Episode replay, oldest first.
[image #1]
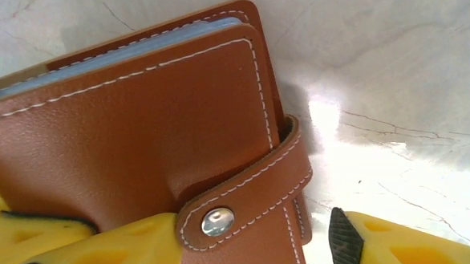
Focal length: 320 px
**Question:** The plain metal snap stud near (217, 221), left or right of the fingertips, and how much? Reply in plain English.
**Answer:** Just about 1.1cm left.

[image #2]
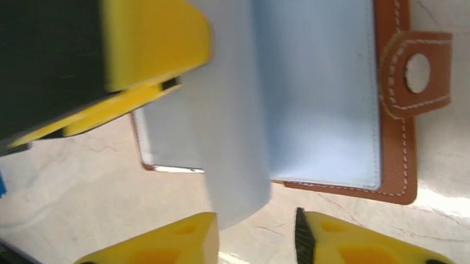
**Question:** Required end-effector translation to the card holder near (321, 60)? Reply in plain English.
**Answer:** Approximately 2.5cm right, 3.5cm up and 5.3cm forward.

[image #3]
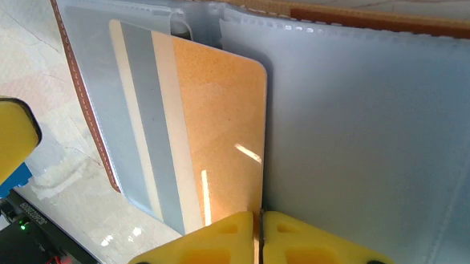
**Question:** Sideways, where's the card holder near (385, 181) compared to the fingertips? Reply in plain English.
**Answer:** I'd say 2.5cm right.

